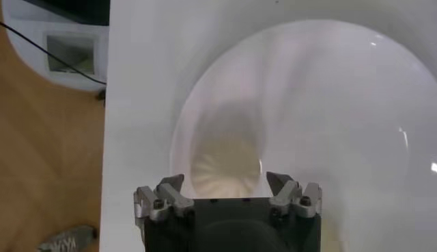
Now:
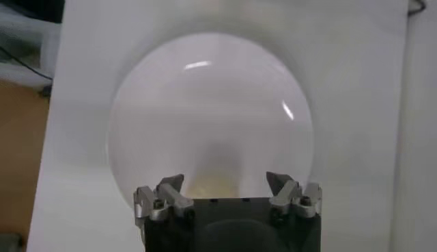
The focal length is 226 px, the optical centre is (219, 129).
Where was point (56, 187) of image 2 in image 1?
[118, 227]
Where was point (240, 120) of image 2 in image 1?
[337, 137]
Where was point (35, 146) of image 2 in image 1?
[97, 148]
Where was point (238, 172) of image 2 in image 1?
[336, 207]
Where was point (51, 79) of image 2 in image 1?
[105, 84]
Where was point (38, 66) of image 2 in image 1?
[92, 72]
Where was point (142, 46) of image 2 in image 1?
[202, 49]
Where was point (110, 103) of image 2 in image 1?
[169, 126]
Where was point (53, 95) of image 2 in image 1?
[106, 121]
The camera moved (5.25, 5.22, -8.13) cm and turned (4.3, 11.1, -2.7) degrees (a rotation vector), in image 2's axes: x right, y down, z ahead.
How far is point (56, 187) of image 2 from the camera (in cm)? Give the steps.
Match in image 1: (118, 227)
Lens distortion: small
Corrected for the turn = (118, 227) rotated by (-4.3, -11.1, 2.7) degrees = (48, 255)
Shift in y = 255 - 187 = 68 px
Pixels from centre = 255 - 129 = 126 px
Depth = (focal length × move down - pixels from centre × move ahead) / shift = (226 × 5.22 - 126 × (-8.13)) / 68 = (1179.72 - (-1024.38)) / 68 = 2204.1 / 68 = 32.4 cm
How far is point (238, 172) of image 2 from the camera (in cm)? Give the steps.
Match in image 1: (336, 207)
Lens distortion: small
Corrected for the turn = (336, 207) rotated by (-4.3, -11.1, 2.7) degrees = (284, 224)
Shift in y = 224 - 172 = 52 px
Pixels from centre = 224 - 129 = 95 px
Depth = (focal length × move down - pixels from centre × move ahead) / shift = (226 × 5.22 - 95 × (-8.13)) / 52 = (1179.72 - (-772.35)) / 52 = 1952.07 / 52 = 37.5 cm
